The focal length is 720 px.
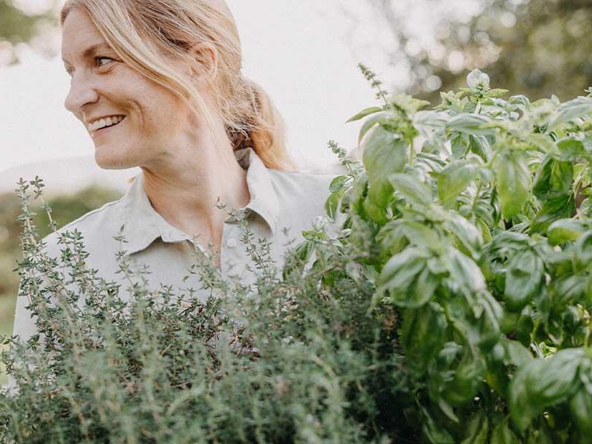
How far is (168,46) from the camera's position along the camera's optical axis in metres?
1.59

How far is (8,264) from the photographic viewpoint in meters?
9.08

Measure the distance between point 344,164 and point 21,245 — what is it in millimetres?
513

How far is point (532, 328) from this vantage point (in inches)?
33.8

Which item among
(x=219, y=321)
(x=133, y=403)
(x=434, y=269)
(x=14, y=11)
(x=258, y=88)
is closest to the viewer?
(x=434, y=269)

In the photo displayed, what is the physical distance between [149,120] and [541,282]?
951 millimetres

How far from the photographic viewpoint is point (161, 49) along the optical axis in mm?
1577

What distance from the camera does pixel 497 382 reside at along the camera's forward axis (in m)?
0.81

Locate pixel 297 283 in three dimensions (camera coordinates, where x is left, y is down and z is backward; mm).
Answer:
(-2, 78, -923)

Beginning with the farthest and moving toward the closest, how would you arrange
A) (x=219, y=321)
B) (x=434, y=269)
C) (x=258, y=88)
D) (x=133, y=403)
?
1. (x=258, y=88)
2. (x=219, y=321)
3. (x=133, y=403)
4. (x=434, y=269)

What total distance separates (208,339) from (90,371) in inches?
10.9

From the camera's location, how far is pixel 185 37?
5.29 feet

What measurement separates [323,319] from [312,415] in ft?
0.53

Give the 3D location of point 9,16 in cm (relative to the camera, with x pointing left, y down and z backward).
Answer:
(219, -157, -546)

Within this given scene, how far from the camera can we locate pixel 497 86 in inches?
229

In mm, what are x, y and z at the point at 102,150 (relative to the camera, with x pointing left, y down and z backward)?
(400, -148, -1484)

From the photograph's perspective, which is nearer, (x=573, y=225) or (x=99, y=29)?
(x=573, y=225)

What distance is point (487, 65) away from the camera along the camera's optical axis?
587 cm

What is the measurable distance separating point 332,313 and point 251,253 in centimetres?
22

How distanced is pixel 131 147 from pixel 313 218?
442mm

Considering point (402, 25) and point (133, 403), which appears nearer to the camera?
point (133, 403)

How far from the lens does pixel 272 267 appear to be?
103cm
